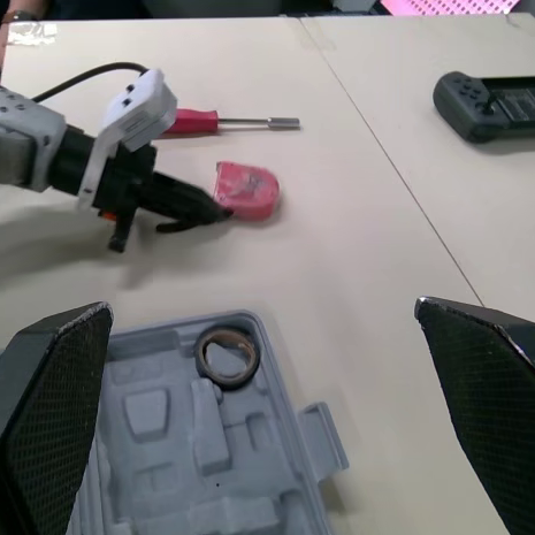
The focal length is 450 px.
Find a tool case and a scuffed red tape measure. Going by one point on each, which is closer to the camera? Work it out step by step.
Tool case: pixel (199, 466), depth ≈ 25.9 cm
Scuffed red tape measure: pixel (247, 190), depth ≈ 39.9 cm
Compare the depths: 25.9 < 39.9
Closer to the camera: tool case
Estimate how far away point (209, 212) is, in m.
0.377
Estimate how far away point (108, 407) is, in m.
0.280
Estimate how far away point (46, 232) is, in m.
0.374
